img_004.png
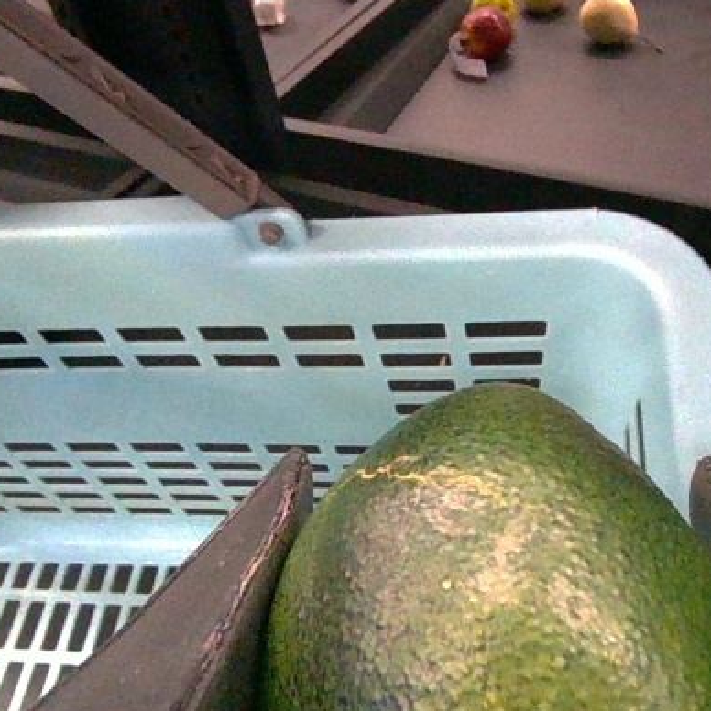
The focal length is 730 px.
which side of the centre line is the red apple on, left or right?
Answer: right
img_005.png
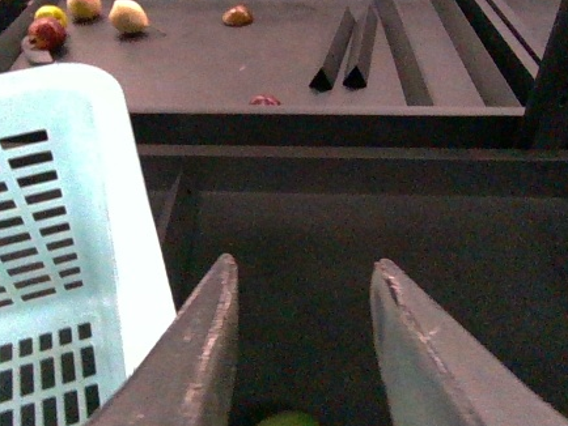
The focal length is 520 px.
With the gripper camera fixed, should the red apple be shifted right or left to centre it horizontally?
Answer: right
